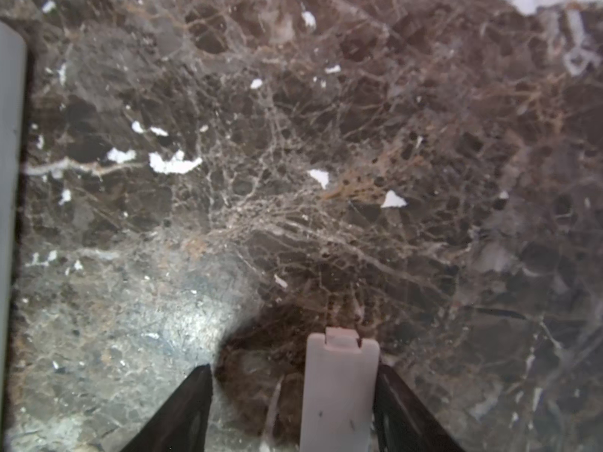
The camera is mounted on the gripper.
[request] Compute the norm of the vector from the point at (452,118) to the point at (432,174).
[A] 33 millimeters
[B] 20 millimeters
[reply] B
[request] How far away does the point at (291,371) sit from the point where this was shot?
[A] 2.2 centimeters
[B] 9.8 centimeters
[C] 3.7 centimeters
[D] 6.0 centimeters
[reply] B
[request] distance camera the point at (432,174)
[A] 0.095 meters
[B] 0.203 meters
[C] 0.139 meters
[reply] A
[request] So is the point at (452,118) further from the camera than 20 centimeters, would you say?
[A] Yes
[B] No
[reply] B
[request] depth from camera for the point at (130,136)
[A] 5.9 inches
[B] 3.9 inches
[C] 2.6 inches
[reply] B
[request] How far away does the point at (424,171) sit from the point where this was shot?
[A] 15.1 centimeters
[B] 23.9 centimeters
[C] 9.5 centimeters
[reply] C
